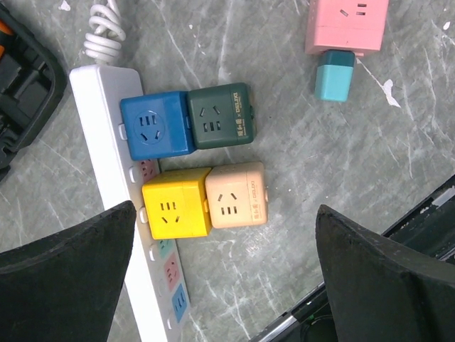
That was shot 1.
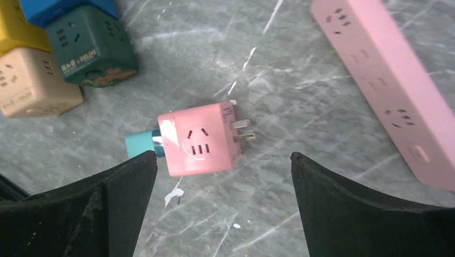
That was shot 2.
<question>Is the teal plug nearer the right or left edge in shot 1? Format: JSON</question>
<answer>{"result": "right"}</answer>
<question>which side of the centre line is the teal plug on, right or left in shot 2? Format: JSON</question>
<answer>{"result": "left"}</answer>
